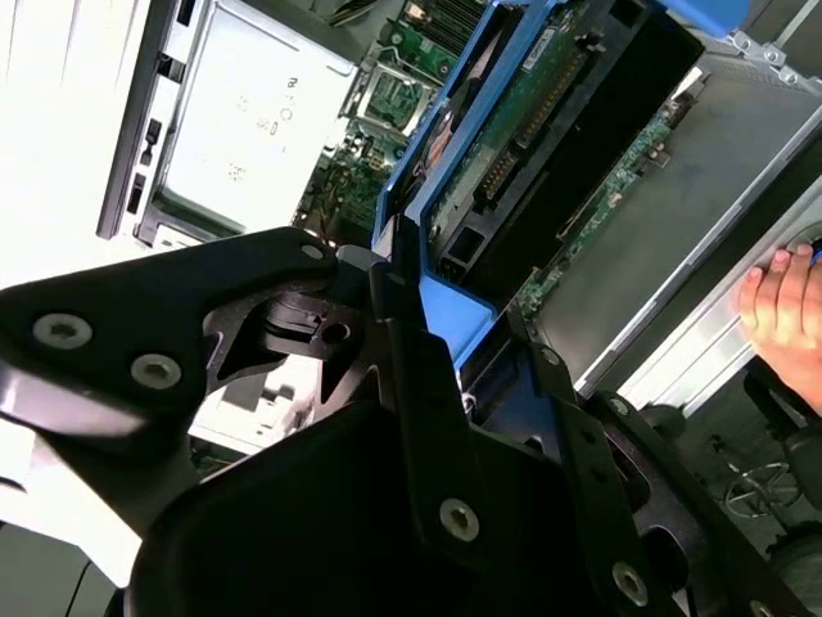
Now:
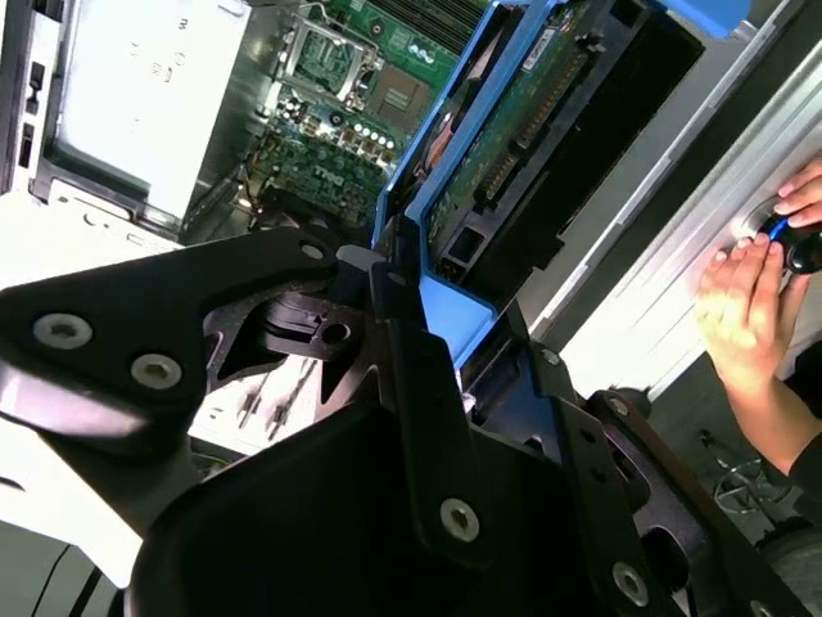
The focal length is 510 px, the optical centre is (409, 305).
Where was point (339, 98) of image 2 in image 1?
[405, 133]
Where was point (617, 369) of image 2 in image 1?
[655, 388]
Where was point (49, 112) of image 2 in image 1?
[161, 164]
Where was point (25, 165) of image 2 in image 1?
[133, 211]
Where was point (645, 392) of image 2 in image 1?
[680, 409]
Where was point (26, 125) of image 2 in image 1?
[138, 175]
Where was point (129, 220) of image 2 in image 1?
hidden
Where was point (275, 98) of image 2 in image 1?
[343, 133]
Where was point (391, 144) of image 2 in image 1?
hidden
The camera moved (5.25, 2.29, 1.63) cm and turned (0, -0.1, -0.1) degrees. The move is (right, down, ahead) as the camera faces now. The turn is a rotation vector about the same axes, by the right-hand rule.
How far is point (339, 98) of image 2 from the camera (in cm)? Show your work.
In image 1: (405, 133)
Lens distortion: small
Without the rotation = (405, 133) rotated by (0, 0.1, 0.1) degrees = (406, 133)
Disparity in x = 406 − 339 = 67 px
Pixels from centre = 406 − 409 = -3 px
Depth = (focal length × move right − pixels from centre × move ahead) ÷ disparity = (510 × 5.25 − (-3) × 1.63) ÷ 67 = (2677.5 − (-4.89)) ÷ 67 = 2682.39 ÷ 67 = 40.0 cm
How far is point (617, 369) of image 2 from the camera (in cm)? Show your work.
In image 1: (655, 388)
Lens distortion: small
Without the rotation = (655, 388) rotated by (0, 0.1, 0.1) degrees = (656, 389)
Disparity in x = 656 − 617 = 39 px
Pixels from centre = 656 − 409 = 247 px
Depth = (focal length × move right − pixels from centre × move ahead) ÷ disparity = (510 × 5.25 − 247 × 1.63) ÷ 39 = (2677.5 − 402.61) ÷ 39 = 2274.89 ÷ 39 = 58.3 cm
